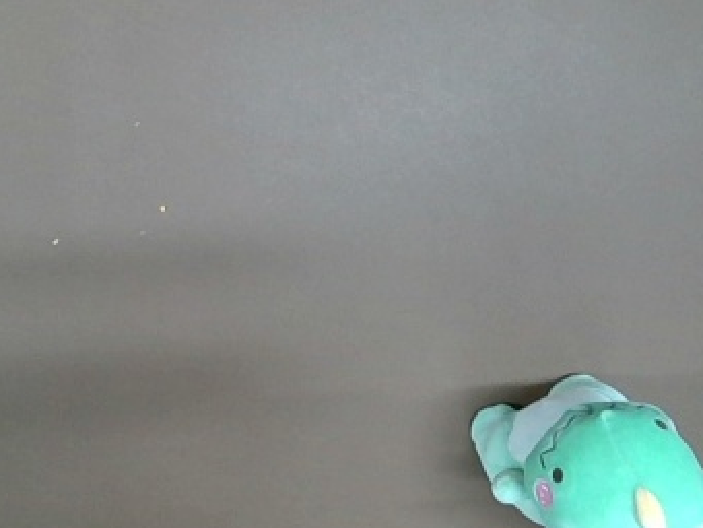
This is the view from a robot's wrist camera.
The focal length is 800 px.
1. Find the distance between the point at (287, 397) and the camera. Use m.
Close to 0.603 m.
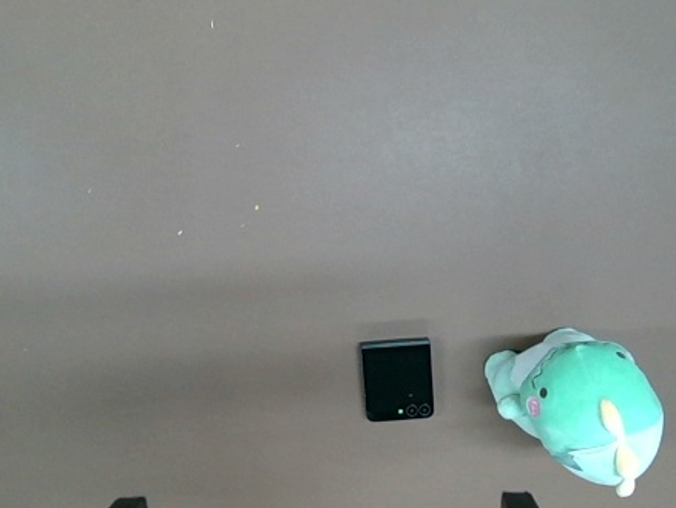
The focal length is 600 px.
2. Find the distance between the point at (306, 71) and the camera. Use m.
Close to 0.591 m.
